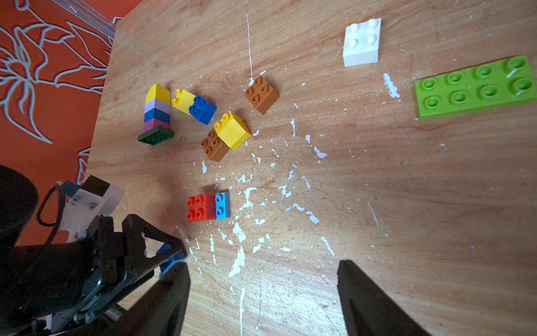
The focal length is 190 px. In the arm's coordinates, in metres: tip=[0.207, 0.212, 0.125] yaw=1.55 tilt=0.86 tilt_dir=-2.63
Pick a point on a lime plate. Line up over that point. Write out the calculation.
Lime plate: pixel (476, 87)
Where the gripper would land: (321, 243)
Error right in the image ≈ 0.129 m
Error up in the image ≈ 0.116 m
Image right, in the arm's axes = (cos(yaw), sin(yaw)) = (cos(1.55), sin(1.55)) = (0.021, 1.000)
Image up, in the arm's axes = (-sin(yaw), cos(yaw)) = (-1.000, 0.021)
Move = error right · image right + error up · image up = 0.129 · (0.021, 1.000) + 0.116 · (-1.000, 0.021) = (-0.113, 0.131) m
New position = tip + move = (0.207, 0.212) + (-0.113, 0.131) = (0.094, 0.343) m
Distance to move = √((-0.113)² + 0.131²) = 0.173 m
Lined up before the move (within 0.02 m)? 0.173 ≥ 0.02, so no
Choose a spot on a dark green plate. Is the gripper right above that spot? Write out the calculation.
Dark green plate: pixel (157, 135)
Where the gripper would land: (321, 243)
Error right in the image ≈ -0.279 m
Error up in the image ≈ 0.154 m
Image right, in the arm's axes = (cos(yaw), sin(yaw)) = (cos(1.55), sin(1.55)) = (0.021, 1.000)
Image up, in the arm's axes = (-sin(yaw), cos(yaw)) = (-1.000, 0.021)
Move = error right · image right + error up · image up = -0.279 · (0.021, 1.000) + 0.154 · (-1.000, 0.021) = (-0.160, -0.276) m
New position = tip + move = (0.207, 0.212) + (-0.160, -0.276) = (0.047, -0.064) m
Distance to move = √((-0.160)² + (-0.276)²) = 0.319 m
Lined up (within 0.02 m)? 0.319 ≥ 0.02, so no
